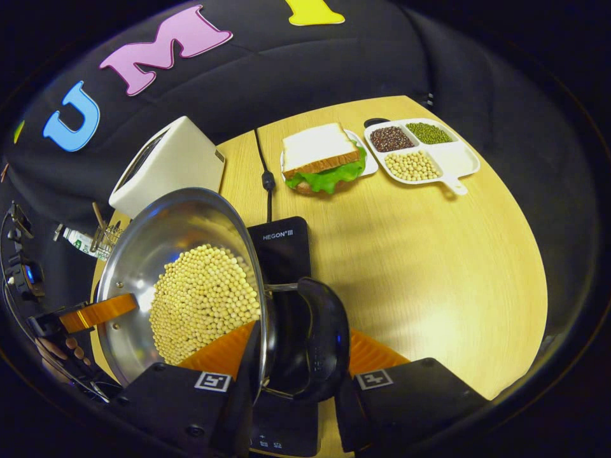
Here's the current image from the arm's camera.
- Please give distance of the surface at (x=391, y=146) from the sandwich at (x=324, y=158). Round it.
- ~11 cm
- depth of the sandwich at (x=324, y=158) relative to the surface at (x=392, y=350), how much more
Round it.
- The sandwich at (x=324, y=158) sits 15 cm further back.
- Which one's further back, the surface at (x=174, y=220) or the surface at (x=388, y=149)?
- The farther one is the surface at (x=388, y=149).
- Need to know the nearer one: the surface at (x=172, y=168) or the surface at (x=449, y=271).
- The surface at (x=449, y=271) is closer to the camera.
